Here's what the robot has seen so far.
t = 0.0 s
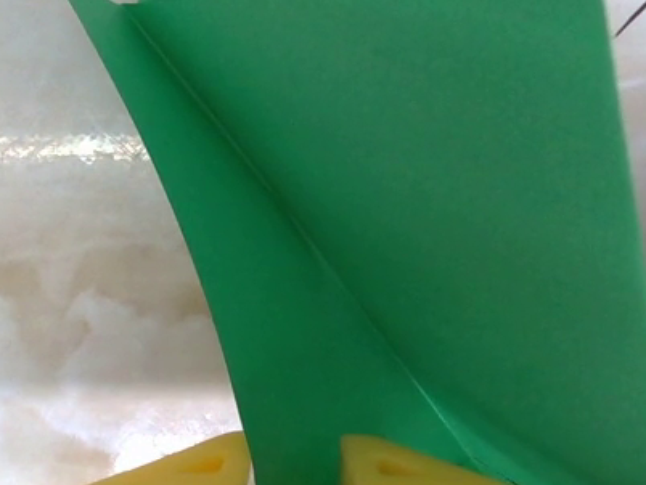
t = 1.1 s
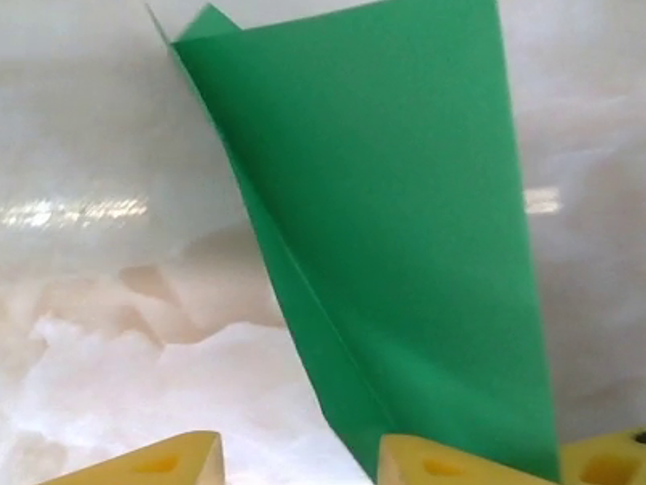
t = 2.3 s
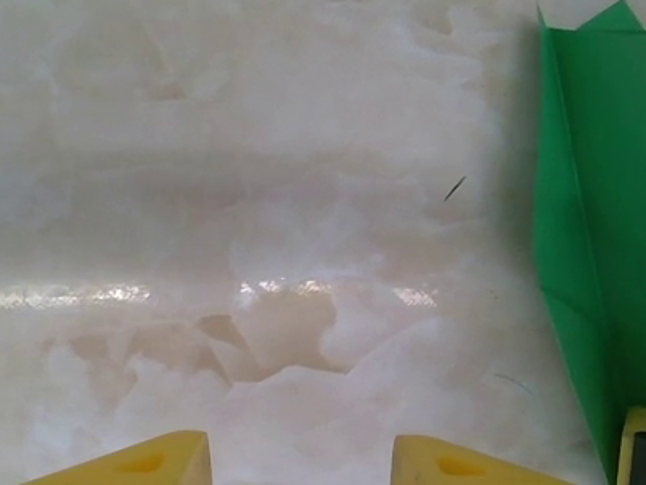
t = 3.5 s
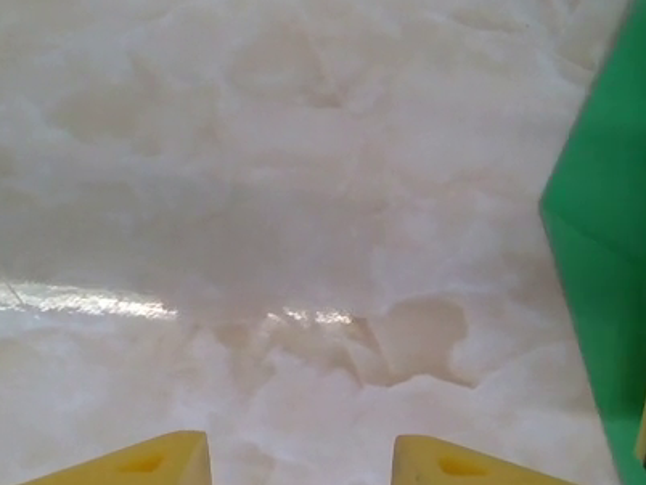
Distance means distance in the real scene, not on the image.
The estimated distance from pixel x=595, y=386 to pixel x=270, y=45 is 14.6 cm.
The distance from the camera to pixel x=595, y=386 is 20.1 cm.
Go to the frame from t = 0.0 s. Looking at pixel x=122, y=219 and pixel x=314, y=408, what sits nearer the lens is pixel x=314, y=408.
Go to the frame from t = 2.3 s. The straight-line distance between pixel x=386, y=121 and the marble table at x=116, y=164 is 8.2 cm.
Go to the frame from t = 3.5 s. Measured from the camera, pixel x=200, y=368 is 18.2 cm away.
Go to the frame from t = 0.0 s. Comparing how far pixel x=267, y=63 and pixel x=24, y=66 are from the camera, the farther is pixel x=24, y=66.
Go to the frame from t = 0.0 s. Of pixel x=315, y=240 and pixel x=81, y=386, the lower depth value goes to pixel x=315, y=240.
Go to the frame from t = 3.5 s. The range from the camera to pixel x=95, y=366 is 17.8 cm.
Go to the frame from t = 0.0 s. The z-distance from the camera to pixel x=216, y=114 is 9.5 cm.
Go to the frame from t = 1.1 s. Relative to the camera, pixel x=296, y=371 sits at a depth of 15.9 cm.
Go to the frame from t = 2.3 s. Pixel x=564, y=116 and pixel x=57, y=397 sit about 17.8 cm from each other.
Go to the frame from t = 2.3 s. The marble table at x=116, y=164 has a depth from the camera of 17.9 cm.
